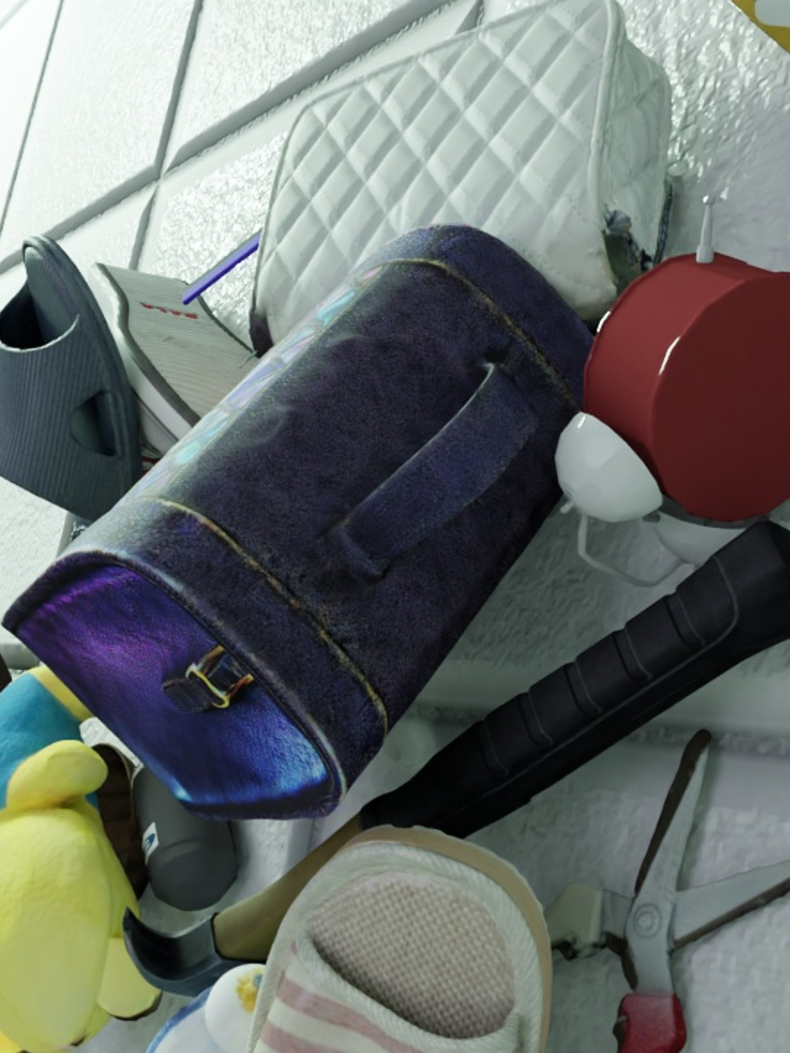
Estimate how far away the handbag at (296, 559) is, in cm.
51.4
